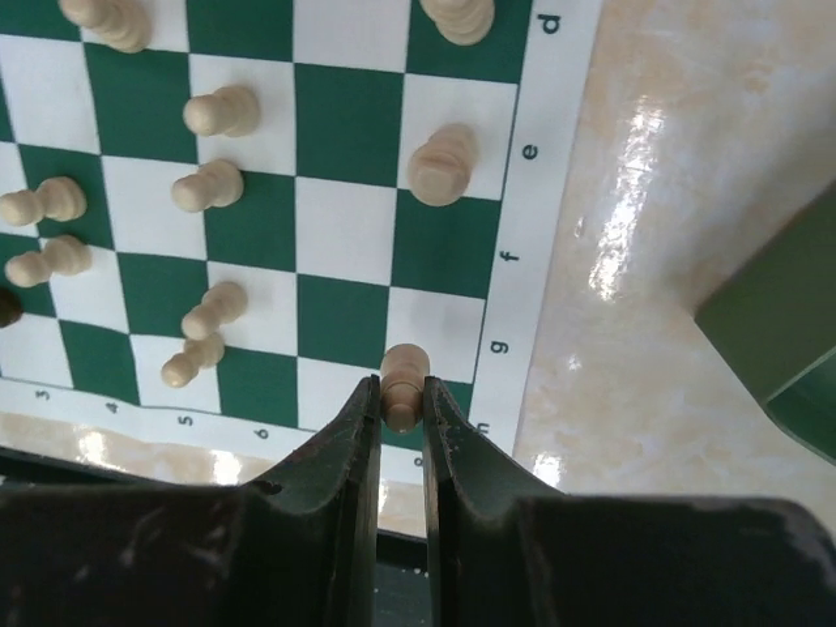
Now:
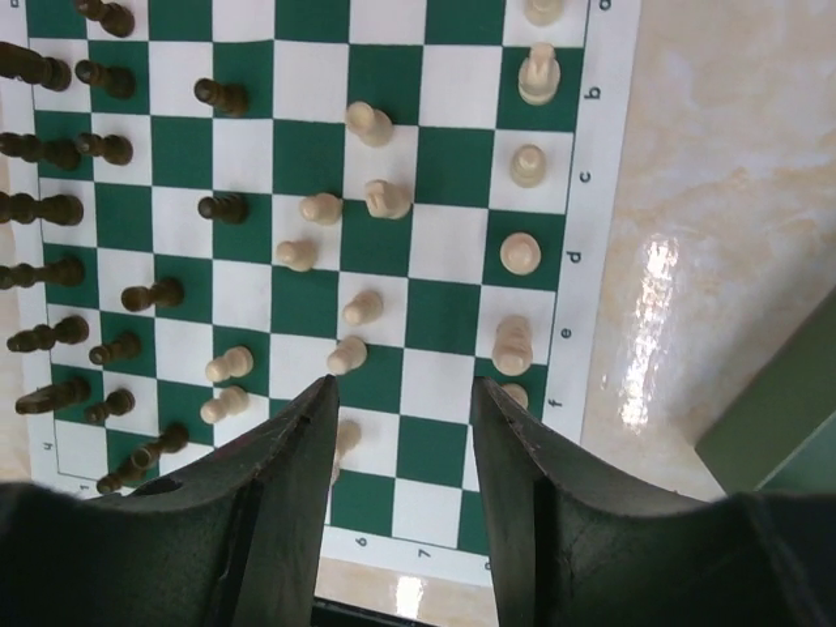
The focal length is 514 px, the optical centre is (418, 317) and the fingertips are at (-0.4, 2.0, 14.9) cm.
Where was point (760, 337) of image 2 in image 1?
[815, 157]
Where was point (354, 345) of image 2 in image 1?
[222, 172]
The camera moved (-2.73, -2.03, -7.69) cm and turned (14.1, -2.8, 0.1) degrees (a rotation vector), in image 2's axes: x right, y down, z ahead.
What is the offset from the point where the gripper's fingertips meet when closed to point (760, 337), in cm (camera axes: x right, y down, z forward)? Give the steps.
Match in image 1: (815, 157)
Lens distortion: small
With the camera's turn undone = (815, 157) rotated by (-14.1, 2.8, -0.1) degrees = (837, 284)
Parallax in x = 837 - 760 = 77 px
Pixels from centre = 837 - 418 = 419 px
Depth = (focal length × move right - pixels from centre × move ahead) / parallax = (514 × (-2.73) - 419 × (-7.69)) / 77 = (-1403.22 - (-3222.11)) / 77 = 1818.89 / 77 = 23.6 cm
Right of the camera ≈ 16.0 cm
Down from the camera ≈ 0.9 cm
From the fingertips = (right, down, depth) - fingertips = (16.0, 0.9, 23.6) - (-0.4, 2.0, 14.9) = (16.4, -1.1, 8.7) cm
Between the fingers? no
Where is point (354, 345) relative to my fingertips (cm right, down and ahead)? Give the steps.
Match in image 1: (222, 172)
Lens distortion: small
With the camera's turn undone = (222, 172) rotated by (-14.1, 2.8, -0.1) degrees = (257, 304)
Parallax in x = 257 - 354 = -97 px
Pixels from centre = 257 - 418 = -161 px
Depth = (focal length × move right - pixels from centre × move ahead) / parallax = (514 × (-2.73) - (-161) × (-7.69)) / (-97) = (-1403.22 - 1238.09) / (-97) = -2641.31 / (-97) = 27.2 cm
Right of the camera = (x - centre x) × depth / focal length = (354 - 418) × 27.2 / 514 = -3.4 cm
Down from the camera = (y - centre y) × depth / focal length = (345 - 317) × 27.2 / 514 = 1.5 cm
From the fingertips = (right, down, depth) - fingertips = (-3.4, 1.5, 27.2) - (-0.4, 2.0, 14.9) = (-3.0, -0.5, 12.3) cm
Between the fingers? no
